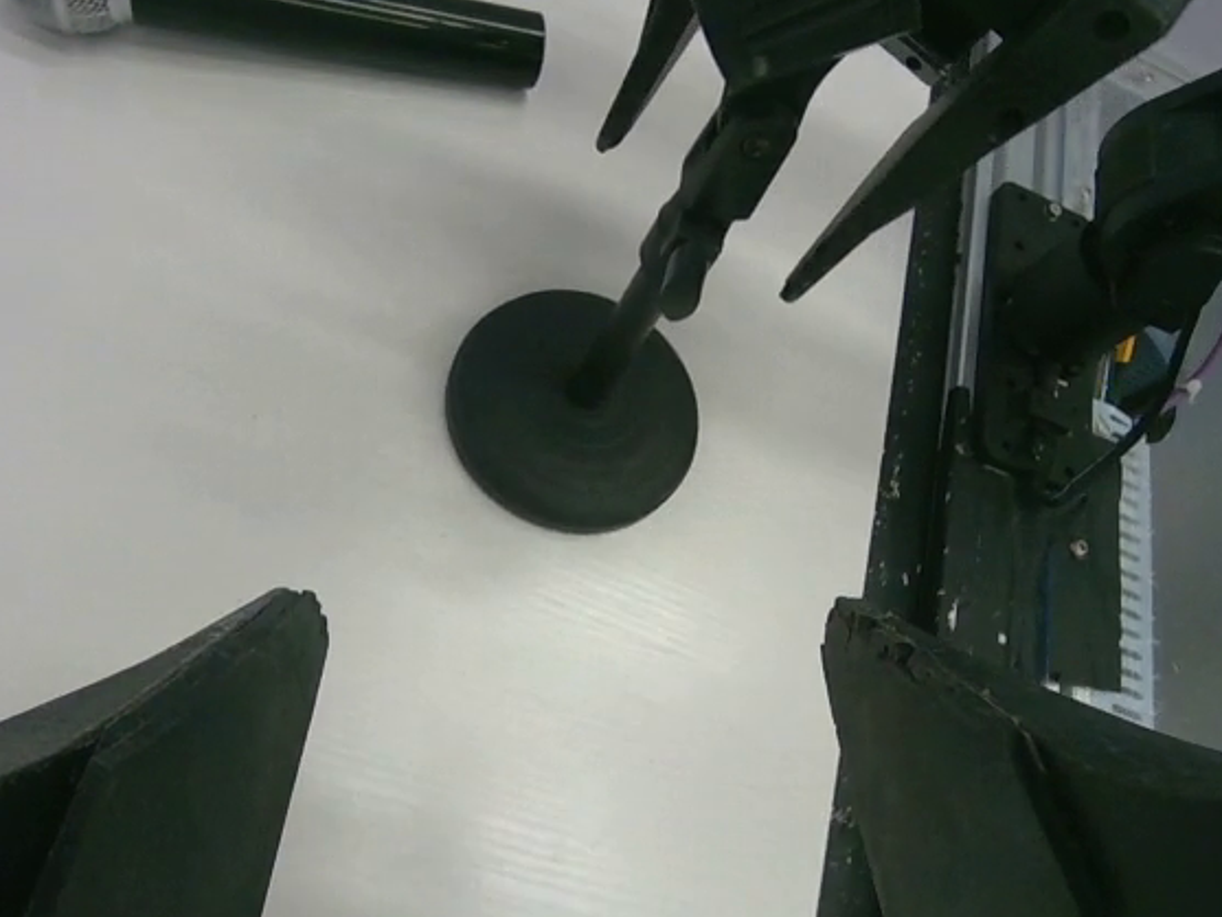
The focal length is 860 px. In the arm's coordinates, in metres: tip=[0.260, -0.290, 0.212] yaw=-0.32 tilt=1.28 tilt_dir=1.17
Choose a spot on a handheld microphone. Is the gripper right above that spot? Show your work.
Handheld microphone: pixel (332, 18)
Going straight down, the gripper lands at: (443, 748)
Gap right in the image ≈ -0.074 m
Gap up in the image ≈ 0.314 m
Image right, in the arm's axes = (cos(yaw), sin(yaw)) = (cos(-0.32), sin(-0.32)) = (0.949, -0.315)
Image up, in the arm's axes = (-sin(yaw), cos(yaw)) = (0.315, 0.949)
Move = gap right × image right + gap up × image up = -0.074 × (0.949, -0.315) + 0.314 × (0.315, 0.949) = (0.029, 0.321) m
New position = tip + move = (0.260, -0.290) + (0.029, 0.321) = (0.289, 0.031) m
Distance to move = √(0.029² + 0.321²) = 0.322 m
Lined up (within 0.02 m)? 0.322 ≥ 0.02, so no
